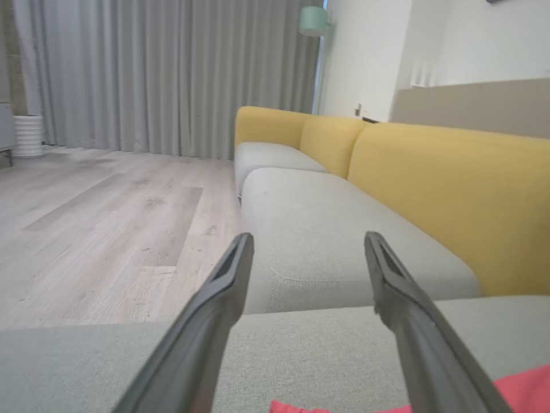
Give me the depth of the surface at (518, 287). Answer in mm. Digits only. 619
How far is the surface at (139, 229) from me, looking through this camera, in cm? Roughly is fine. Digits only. 147
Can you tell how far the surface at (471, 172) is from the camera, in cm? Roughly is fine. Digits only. 76
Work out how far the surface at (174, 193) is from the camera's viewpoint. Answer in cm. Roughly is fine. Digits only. 210
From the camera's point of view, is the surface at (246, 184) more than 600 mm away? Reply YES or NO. YES
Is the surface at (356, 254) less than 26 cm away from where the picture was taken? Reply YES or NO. NO
